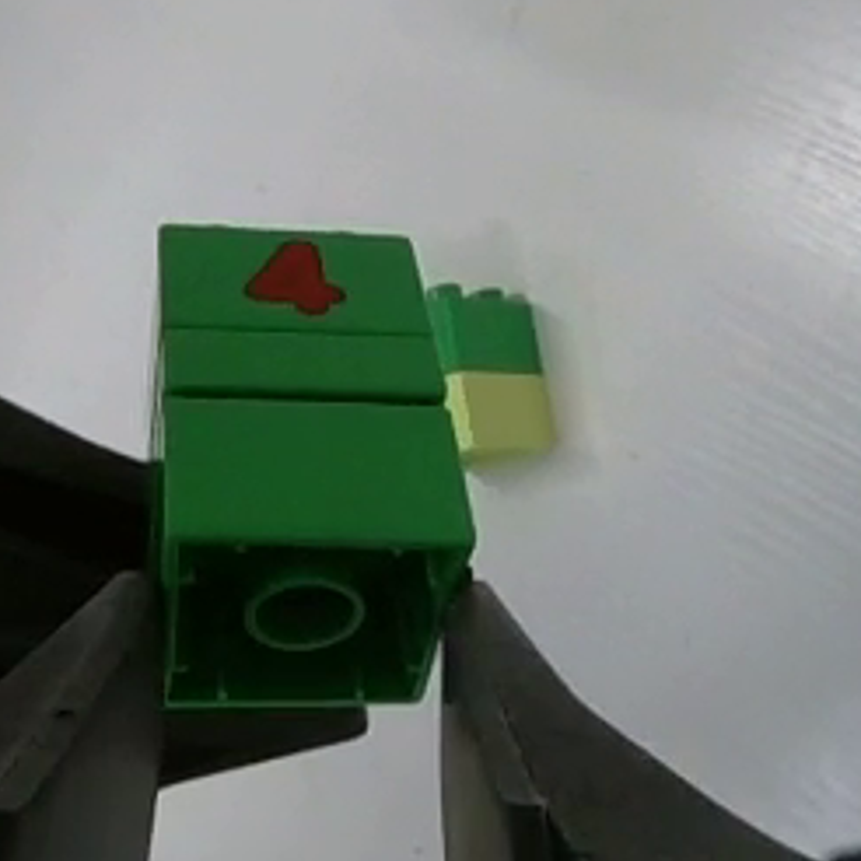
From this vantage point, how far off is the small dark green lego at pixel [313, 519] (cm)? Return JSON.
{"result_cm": 13.8}

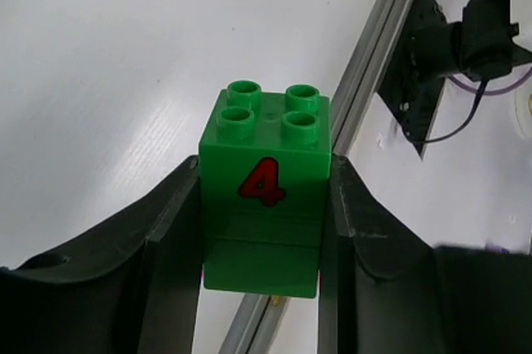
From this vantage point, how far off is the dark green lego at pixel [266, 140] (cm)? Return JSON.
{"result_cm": 12.3}

